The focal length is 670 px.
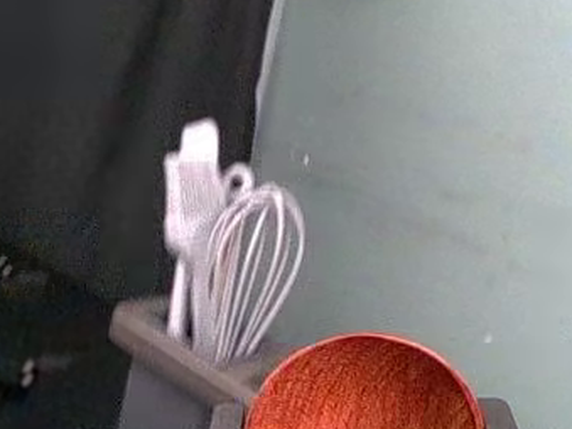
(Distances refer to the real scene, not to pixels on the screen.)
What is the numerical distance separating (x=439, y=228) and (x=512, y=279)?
0.110 m

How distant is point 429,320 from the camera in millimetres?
862

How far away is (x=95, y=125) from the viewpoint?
2.937 ft

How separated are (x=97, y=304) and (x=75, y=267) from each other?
22.3cm

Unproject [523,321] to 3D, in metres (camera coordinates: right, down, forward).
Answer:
(0.286, 0.128, 0.791)

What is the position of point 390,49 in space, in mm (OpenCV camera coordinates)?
(140, -220, 873)

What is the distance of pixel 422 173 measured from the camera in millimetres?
857

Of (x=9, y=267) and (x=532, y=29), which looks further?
(x=532, y=29)

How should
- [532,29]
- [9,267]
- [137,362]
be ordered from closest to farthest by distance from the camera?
[137,362] < [9,267] < [532,29]

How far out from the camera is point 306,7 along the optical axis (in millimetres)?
949

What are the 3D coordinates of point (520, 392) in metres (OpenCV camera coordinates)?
(0.283, 0.214, 0.798)

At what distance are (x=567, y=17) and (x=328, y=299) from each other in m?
0.484

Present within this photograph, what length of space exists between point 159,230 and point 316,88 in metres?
0.316

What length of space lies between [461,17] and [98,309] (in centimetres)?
55.4

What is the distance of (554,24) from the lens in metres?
0.749

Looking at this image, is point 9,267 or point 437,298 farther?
point 437,298

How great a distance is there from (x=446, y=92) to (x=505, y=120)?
8.6cm

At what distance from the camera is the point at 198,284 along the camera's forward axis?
337 millimetres

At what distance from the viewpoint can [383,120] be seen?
886 millimetres

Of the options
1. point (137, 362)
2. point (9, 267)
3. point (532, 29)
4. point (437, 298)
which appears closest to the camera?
point (137, 362)

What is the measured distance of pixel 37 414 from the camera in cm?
52.2

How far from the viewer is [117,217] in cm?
96.2

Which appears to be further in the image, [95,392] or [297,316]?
[297,316]
